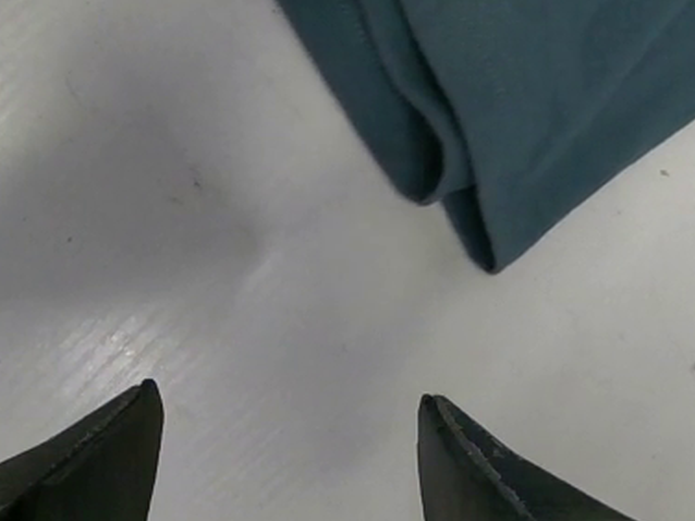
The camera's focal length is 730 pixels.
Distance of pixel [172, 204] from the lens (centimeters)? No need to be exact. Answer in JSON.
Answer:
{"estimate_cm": 20}
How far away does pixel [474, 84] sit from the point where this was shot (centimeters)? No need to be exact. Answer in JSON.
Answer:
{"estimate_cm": 22}
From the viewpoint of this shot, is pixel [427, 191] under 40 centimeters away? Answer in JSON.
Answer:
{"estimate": true}
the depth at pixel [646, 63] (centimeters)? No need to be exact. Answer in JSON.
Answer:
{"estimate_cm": 24}
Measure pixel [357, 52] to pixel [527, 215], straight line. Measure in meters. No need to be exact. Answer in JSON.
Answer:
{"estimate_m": 0.08}
